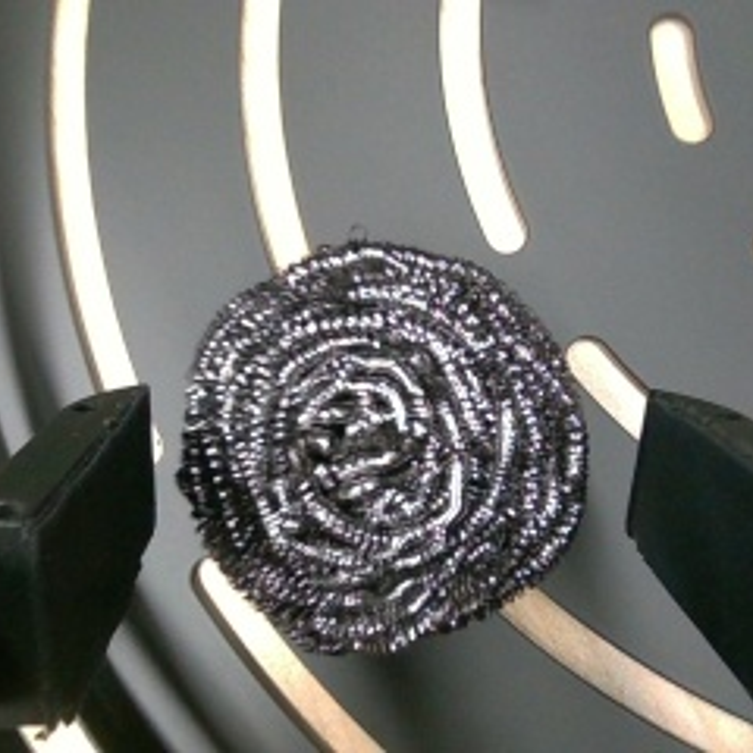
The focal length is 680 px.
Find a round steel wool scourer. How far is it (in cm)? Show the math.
Position in the image: (384, 469)
Edges: (304, 261), (457, 625)
Span in pixels = √((457 - 304)² + (625 - 261)²) = 395 px
True span ≈ 5.6 cm
Depth = focal length × true span / span in pixels = 680 × 5.6 / 395 = 9.6 cm
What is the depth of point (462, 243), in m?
0.133
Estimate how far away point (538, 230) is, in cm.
13.2
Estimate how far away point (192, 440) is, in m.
0.087
